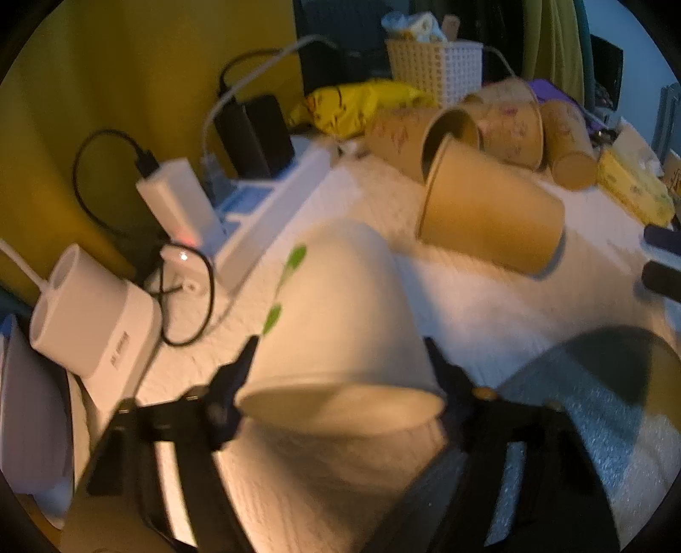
Prompt: nearer the camera? the point at 429,299 or the point at 336,457
Response: point at 336,457

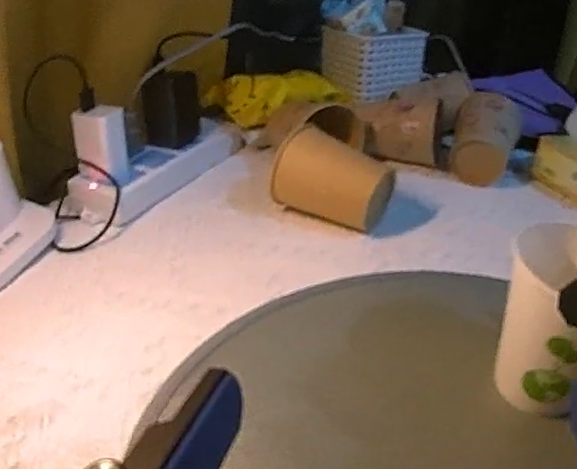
Prompt: nearer the camera? the point at 238,262 or the point at 286,326
Response: point at 286,326

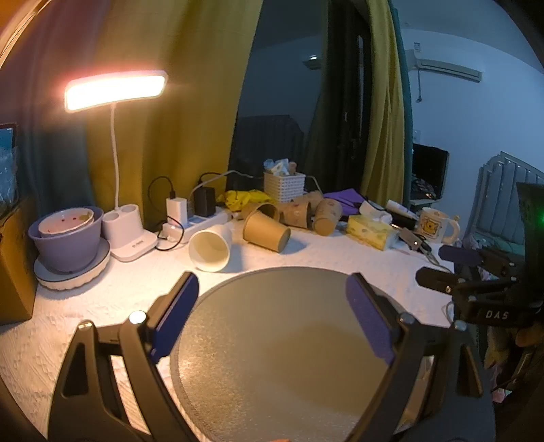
Prompt: nearer the camera? the point at 425,148 or the point at 298,193
Response: point at 298,193

